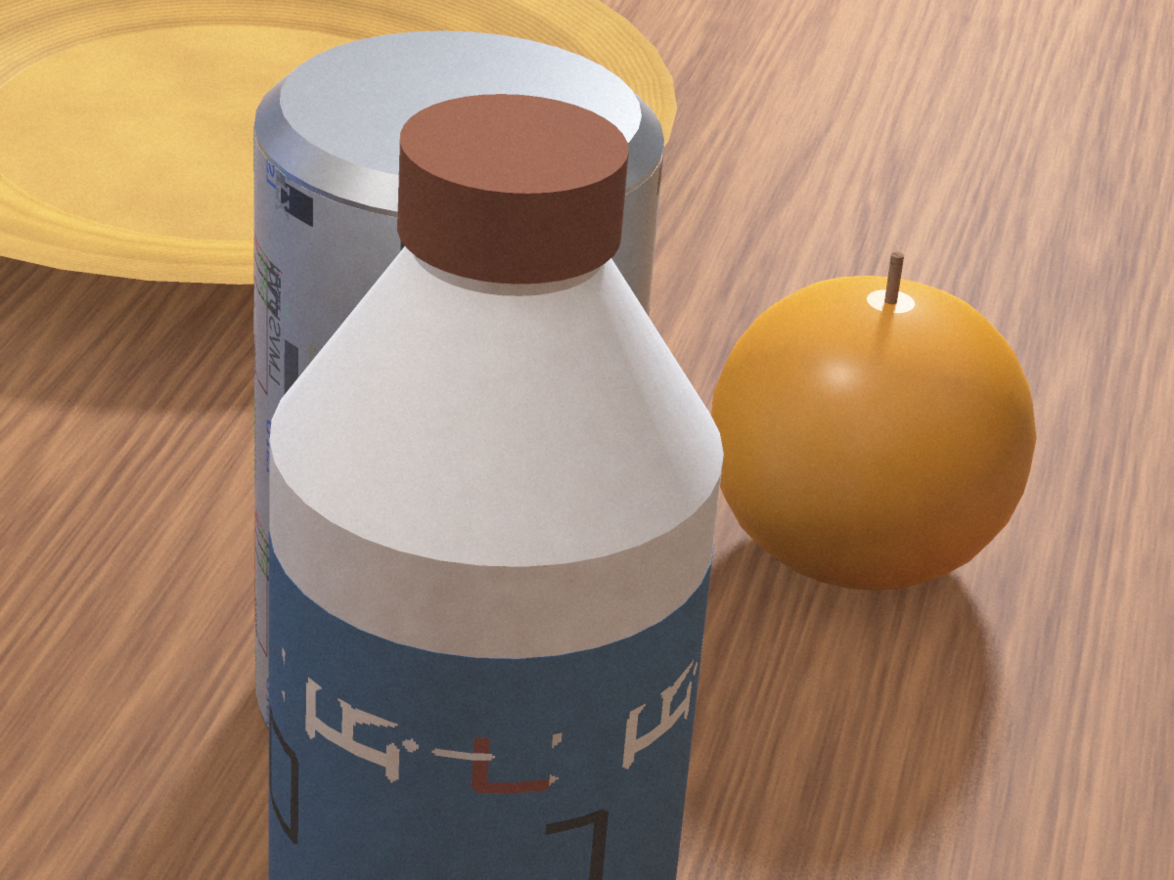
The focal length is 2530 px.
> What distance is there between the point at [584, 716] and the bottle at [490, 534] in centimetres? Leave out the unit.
3.3
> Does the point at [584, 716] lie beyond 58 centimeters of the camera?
No.
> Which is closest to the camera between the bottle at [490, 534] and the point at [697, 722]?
bottle at [490, 534]
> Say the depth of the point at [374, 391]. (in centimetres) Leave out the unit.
33.4
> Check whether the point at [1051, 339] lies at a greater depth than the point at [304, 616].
Yes.
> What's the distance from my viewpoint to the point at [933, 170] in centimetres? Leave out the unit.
68.1
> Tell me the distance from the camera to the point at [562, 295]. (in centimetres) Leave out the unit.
33.1
